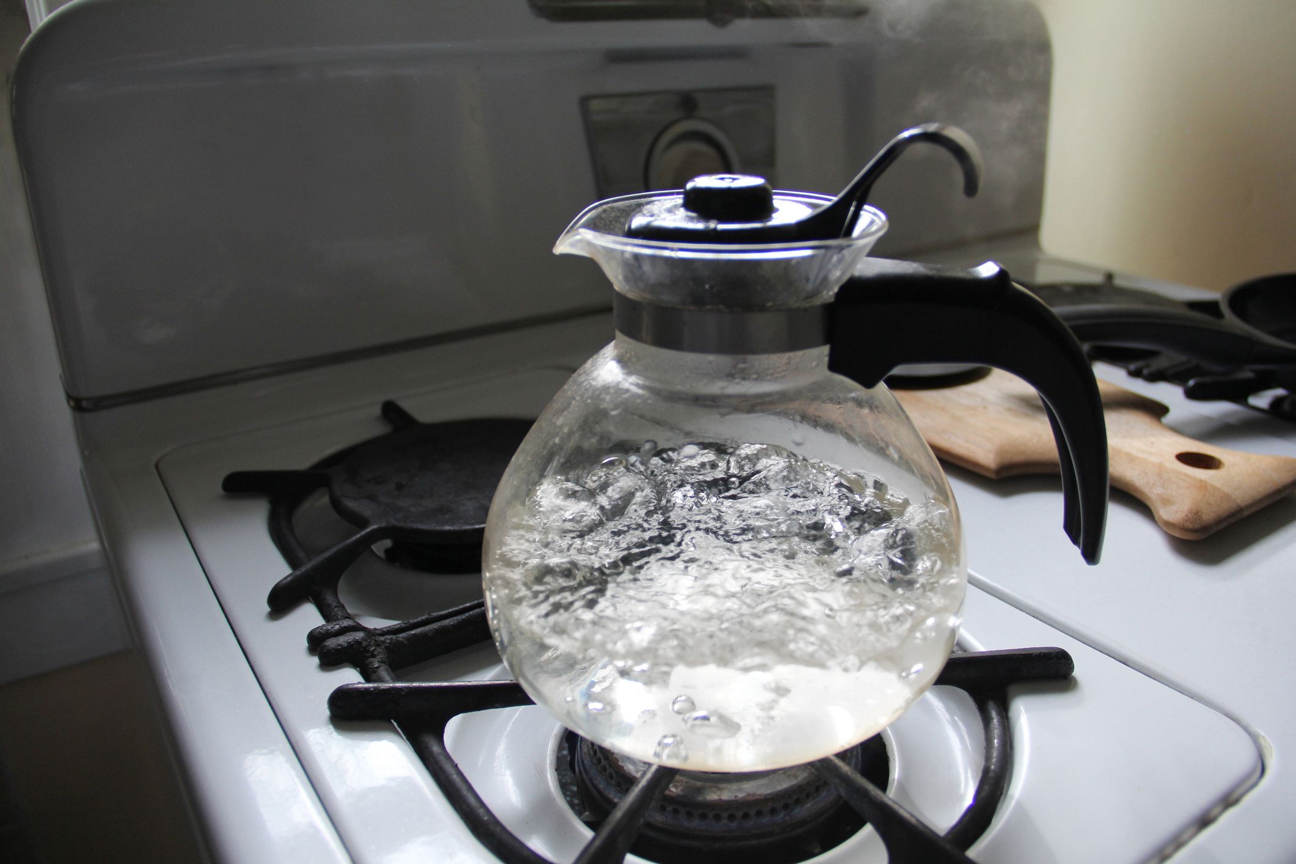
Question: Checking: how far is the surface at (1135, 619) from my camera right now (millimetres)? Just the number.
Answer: 495

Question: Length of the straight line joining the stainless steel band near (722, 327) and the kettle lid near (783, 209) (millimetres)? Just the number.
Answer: 47

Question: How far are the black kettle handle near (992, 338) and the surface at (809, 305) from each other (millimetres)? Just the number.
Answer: 60

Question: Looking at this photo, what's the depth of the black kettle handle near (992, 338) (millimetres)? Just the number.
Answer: 377

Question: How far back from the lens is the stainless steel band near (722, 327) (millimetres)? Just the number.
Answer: 370

